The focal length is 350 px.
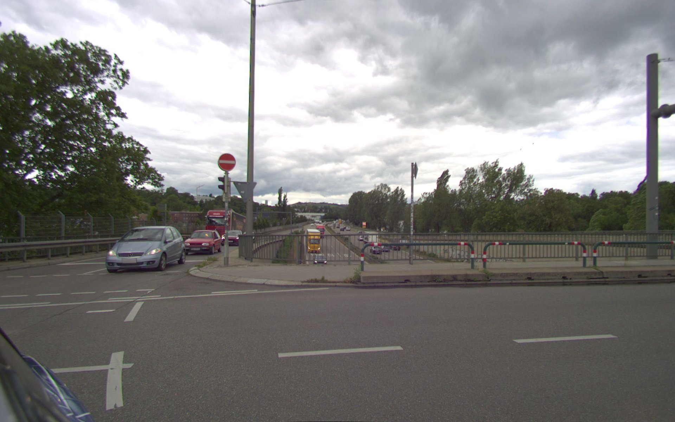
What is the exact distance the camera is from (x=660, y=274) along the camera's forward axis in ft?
31.2

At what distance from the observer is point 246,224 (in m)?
15.9

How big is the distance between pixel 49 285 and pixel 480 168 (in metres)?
81.9

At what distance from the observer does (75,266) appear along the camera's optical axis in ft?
48.4

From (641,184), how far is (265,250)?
4655cm

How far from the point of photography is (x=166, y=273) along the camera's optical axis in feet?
38.1

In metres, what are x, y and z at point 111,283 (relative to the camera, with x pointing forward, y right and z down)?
(9.39, -5.91, 1.93)

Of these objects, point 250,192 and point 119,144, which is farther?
point 119,144

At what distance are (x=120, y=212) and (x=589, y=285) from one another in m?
29.0

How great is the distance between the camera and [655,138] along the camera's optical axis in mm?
13511

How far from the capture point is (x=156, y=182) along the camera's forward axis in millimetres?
30154

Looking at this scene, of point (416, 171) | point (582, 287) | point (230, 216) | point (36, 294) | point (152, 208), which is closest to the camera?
point (36, 294)

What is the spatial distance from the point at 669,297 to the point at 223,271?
10.9m

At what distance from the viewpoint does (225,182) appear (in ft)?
39.5

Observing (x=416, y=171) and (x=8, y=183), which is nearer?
(x=416, y=171)

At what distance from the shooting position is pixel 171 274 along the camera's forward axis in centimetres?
1151

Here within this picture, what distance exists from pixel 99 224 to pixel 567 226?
2329 inches

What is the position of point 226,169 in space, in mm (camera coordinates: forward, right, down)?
(12253, -3702, -1367)

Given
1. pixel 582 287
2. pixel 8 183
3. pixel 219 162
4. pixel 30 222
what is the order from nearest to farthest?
1. pixel 582 287
2. pixel 219 162
3. pixel 8 183
4. pixel 30 222

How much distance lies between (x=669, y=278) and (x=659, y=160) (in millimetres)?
6225

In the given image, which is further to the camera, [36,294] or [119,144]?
[119,144]

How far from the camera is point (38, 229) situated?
62.7 feet

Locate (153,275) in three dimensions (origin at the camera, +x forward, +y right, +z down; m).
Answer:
(11.18, -5.69, 2.04)
